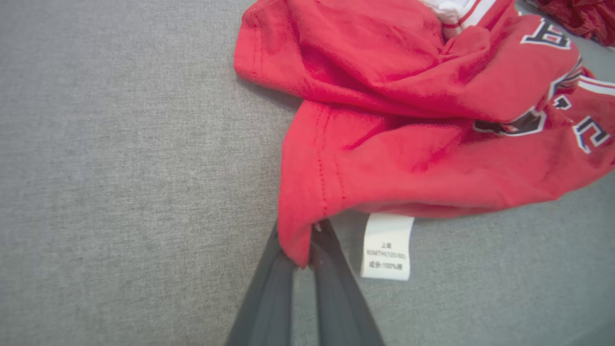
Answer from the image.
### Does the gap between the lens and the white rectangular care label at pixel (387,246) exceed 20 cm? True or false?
false

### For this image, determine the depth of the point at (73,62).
approx. 13.8 cm

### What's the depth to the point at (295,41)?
approx. 14.6 cm

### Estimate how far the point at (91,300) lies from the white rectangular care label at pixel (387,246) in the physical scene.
approx. 13.3 cm

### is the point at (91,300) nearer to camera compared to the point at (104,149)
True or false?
true

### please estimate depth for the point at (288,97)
approx. 15.4 cm

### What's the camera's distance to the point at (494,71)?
approx. 12.0 cm

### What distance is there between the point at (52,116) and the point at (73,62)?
approx. 4.4 cm

